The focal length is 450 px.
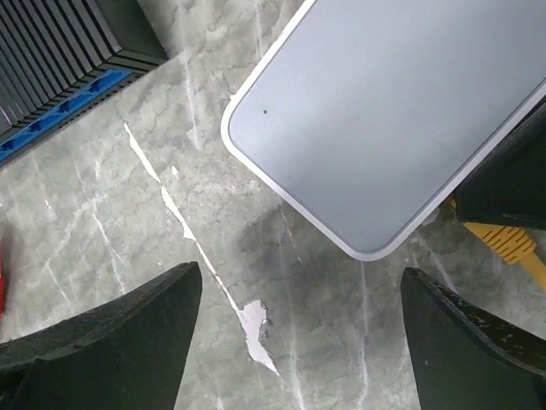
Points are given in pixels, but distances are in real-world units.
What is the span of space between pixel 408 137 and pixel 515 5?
0.045 meters

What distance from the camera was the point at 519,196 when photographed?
0.119 m

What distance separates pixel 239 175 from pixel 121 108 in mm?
52

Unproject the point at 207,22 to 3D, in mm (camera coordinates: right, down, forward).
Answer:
(-22, -64, 161)

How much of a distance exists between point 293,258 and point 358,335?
0.040 meters

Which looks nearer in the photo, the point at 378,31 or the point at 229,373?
the point at 378,31

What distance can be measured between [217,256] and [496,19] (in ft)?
0.410

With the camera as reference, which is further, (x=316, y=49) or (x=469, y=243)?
(x=469, y=243)

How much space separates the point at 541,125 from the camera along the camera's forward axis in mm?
106

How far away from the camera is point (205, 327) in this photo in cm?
18.6

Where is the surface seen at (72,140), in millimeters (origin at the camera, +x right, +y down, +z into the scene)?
(-78, -25, 184)

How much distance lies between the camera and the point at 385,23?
0.125 meters

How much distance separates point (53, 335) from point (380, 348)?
120mm

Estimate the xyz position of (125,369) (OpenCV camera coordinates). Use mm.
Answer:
(-31, 34, 95)

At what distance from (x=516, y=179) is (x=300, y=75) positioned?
69mm

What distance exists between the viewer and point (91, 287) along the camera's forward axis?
19.6cm

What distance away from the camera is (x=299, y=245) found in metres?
0.169

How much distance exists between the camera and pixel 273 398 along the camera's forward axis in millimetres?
185

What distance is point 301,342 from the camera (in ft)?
0.579

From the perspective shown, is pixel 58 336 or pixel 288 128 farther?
pixel 288 128

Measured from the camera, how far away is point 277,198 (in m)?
0.167

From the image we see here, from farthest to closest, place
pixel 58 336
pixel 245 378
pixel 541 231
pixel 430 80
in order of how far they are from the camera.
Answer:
pixel 245 378
pixel 541 231
pixel 430 80
pixel 58 336

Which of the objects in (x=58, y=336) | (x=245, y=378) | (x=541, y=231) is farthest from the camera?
(x=245, y=378)
